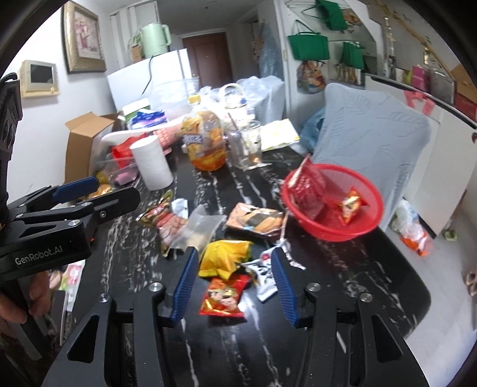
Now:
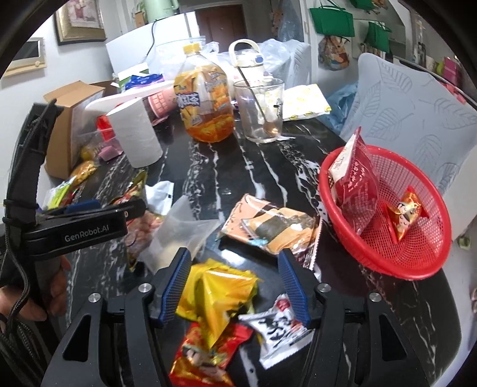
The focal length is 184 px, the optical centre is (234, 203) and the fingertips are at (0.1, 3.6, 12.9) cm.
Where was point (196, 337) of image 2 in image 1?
[216, 284]
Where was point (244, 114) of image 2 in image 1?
[233, 147]
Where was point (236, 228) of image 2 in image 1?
[234, 221]
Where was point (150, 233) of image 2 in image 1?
[179, 229]
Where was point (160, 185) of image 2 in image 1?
[178, 201]
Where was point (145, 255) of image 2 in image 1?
[177, 242]
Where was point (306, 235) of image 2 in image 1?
[277, 222]
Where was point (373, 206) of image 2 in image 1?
[320, 202]
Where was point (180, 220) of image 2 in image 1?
[201, 215]
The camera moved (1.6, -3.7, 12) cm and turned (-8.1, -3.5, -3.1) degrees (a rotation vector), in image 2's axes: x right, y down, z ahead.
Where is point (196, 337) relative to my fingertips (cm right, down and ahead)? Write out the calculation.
In image 1: (216, 284)
Lens distortion: too large to triangulate
Depth ≈ 11.9 cm
Right of the camera ≈ -3.1 cm
Down from the camera ≈ 11.0 cm
From the fingertips = (right, down, depth) − fingertips = (-3.1, 11.0, 11.9) − (0.1, 3.6, 12.9) = (-3.2, 7.4, -1.0) cm
Between the fingers? no
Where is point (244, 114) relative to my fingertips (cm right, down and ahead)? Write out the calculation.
In image 1: (233, 147)
Lens distortion: small
Corrected for the turn = (233, 147) rotated by (8.1, 3.5, 3.1) degrees = (248, 117)
Disparity in x = 248 − 244 = 4 px, too small to triangulate
Depth ≈ 28.6 cm
Right of the camera ≈ 1.7 cm
Down from the camera ≈ -15.2 cm
From the fingertips = (right, down, depth) − fingertips = (1.7, -15.2, 28.6) − (0.1, 3.6, 12.9) = (1.6, -18.8, 15.7) cm
Between the fingers? no
